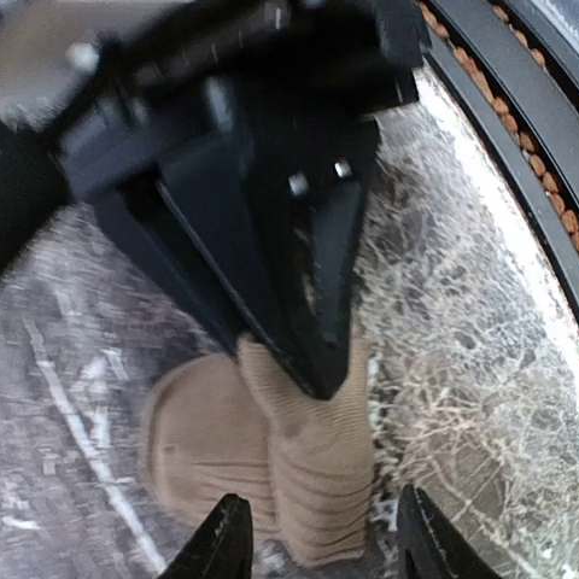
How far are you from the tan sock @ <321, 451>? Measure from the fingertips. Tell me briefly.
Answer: Close to 0.9 in.
